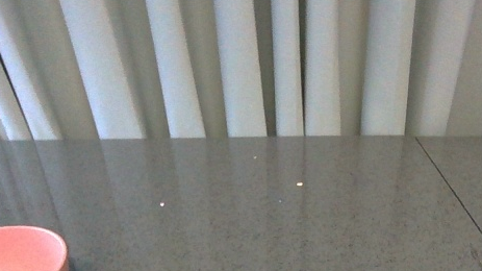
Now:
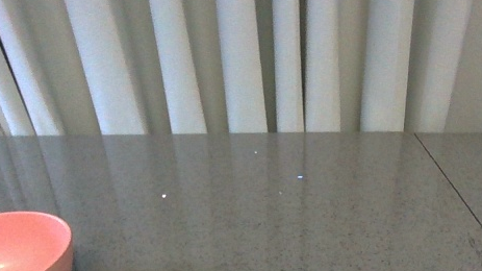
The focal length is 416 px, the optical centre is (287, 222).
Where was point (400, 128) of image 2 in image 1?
[401, 132]
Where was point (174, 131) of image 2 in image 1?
[172, 135]
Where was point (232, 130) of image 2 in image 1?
[231, 134]
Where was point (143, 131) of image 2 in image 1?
[141, 136]
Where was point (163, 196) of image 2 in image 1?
[162, 204]
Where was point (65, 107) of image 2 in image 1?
[62, 111]
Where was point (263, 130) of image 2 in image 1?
[263, 134]
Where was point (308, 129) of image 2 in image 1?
[308, 133]
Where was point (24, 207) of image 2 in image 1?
[21, 217]
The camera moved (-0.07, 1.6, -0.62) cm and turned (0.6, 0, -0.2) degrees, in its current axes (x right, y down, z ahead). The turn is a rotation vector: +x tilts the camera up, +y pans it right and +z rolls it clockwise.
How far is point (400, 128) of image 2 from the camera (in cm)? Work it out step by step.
In image 1: (401, 132)
Lens distortion: small
With the camera's turn undone = (401, 132) rotated by (-0.6, 0, 0.2) degrees = (401, 137)
Disparity in y = 137 - 128 = 9 px, too small to triangulate
Estimated depth: about 72.5 cm
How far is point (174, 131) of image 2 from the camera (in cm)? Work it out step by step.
In image 1: (172, 135)
Lens distortion: small
With the camera's turn undone = (172, 135) rotated by (-0.6, 0, 0.2) degrees = (173, 139)
Disparity in y = 139 - 131 = 8 px, too small to triangulate
Estimated depth: about 74.1 cm
